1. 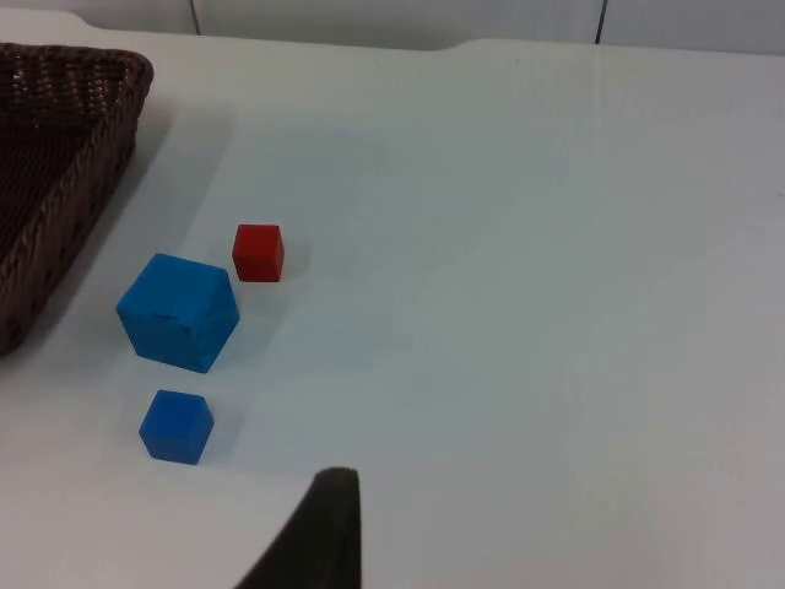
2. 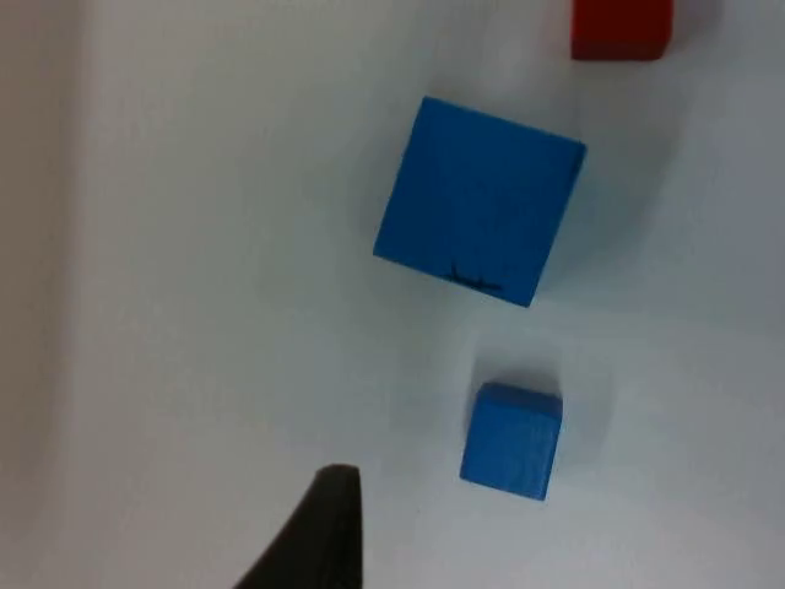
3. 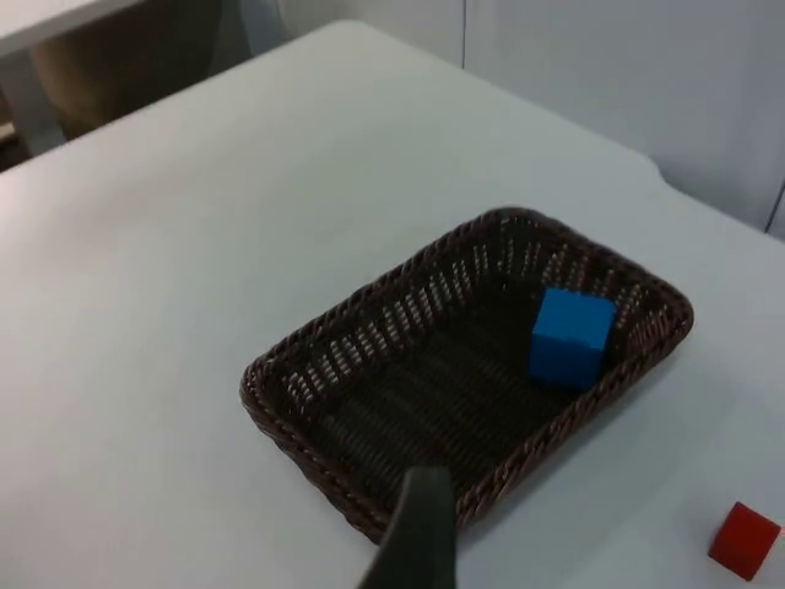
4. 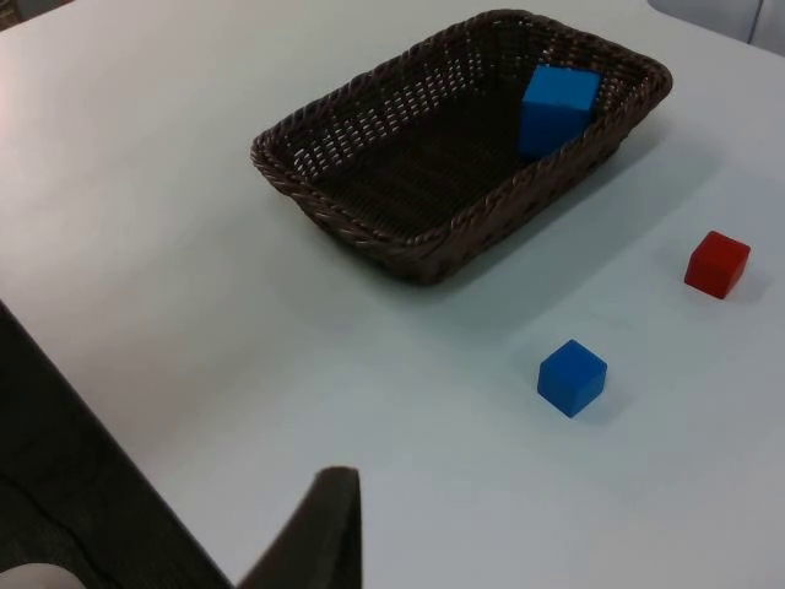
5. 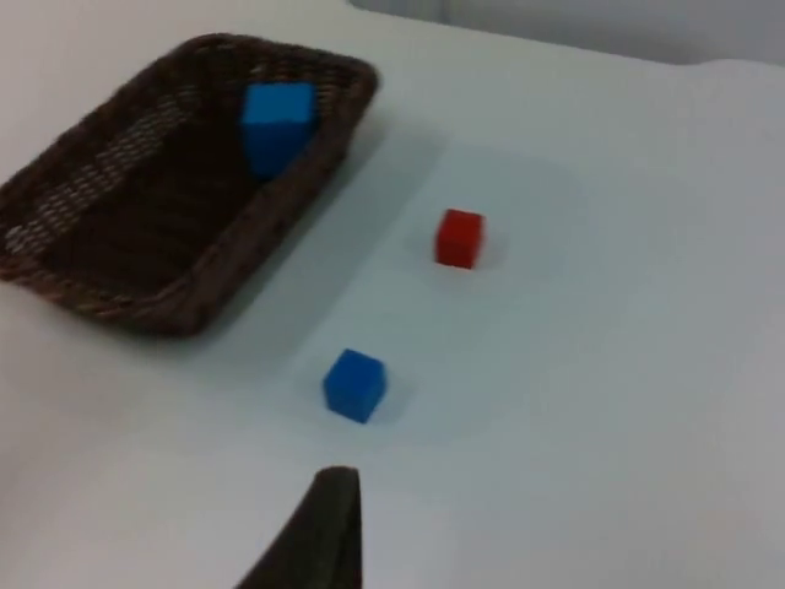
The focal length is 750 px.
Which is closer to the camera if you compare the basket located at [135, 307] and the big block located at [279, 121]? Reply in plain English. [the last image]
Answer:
The basket, by the look of it.
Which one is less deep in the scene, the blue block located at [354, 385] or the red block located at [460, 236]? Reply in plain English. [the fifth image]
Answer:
That's the blue block.
